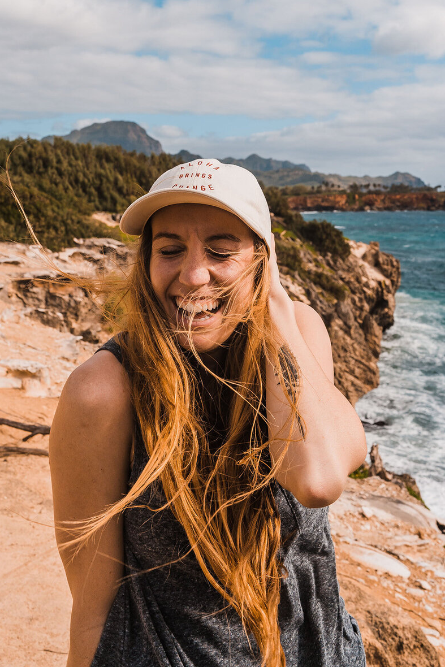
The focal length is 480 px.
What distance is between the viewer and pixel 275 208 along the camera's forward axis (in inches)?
788

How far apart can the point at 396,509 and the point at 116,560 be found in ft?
17.8

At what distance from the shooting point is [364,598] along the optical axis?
3.51 m

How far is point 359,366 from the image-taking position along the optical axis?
14.3 m

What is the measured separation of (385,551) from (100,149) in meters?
19.5

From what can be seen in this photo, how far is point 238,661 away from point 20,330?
7.33m

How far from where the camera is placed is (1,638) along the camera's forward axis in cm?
281

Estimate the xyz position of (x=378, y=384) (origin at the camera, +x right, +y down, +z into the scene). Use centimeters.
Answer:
(483, 157, 1472)

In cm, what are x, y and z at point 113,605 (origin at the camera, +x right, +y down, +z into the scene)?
(-35, 87, 151)

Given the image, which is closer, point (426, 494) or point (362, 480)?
point (362, 480)

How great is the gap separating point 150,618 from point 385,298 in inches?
729

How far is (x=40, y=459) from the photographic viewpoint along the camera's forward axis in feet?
16.0

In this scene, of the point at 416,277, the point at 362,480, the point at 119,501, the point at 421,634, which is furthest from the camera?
the point at 416,277

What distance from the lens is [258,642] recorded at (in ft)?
5.15

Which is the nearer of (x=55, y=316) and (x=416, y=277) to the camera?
(x=55, y=316)

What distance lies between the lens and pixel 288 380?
5.19 ft

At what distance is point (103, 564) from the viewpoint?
150cm

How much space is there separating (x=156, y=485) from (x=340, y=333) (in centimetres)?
1332

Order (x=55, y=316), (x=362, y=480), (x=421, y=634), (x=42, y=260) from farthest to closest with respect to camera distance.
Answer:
(x=55, y=316)
(x=362, y=480)
(x=421, y=634)
(x=42, y=260)

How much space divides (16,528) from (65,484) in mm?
2942

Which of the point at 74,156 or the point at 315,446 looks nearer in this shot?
the point at 315,446

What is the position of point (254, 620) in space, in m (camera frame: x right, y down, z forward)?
(0.10, 0.94, 1.55)

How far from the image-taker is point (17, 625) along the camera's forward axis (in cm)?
292
